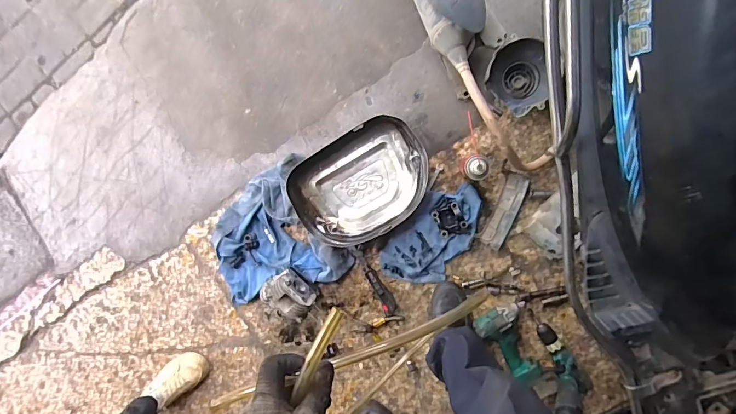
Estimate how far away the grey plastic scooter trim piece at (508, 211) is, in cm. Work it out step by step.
Edge pixels: (522, 173), (489, 246)
Actual size ≈ 21.1 cm
Size in pixels = √((522 − 489)² + (246 − 173)²) = 80 px
Focal length ≈ 400 px
Distance = focal length × actual size ÷ size in pixels = 400 × 21.1 ÷ 80 = 105.5 cm
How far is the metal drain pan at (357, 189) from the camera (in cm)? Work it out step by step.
Edge pixels: (301, 223), (423, 145)
Actual size ≈ 38.6 cm
Size in pixels = √((423 − 301)² + (223 − 145)²) = 145 px
Distance = focal length × actual size ÷ size in pixels = 400 × 38.6 ÷ 145 = 106.5 cm
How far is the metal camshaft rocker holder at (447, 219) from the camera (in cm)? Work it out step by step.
Edge pixels: (443, 202), (461, 233)
Actual size ≈ 9.4 cm
Size in pixels = √((461 − 443)² + (233 − 202)²) = 36 px
Distance = focal length × actual size ÷ size in pixels = 400 × 9.4 ÷ 36 = 104.4 cm
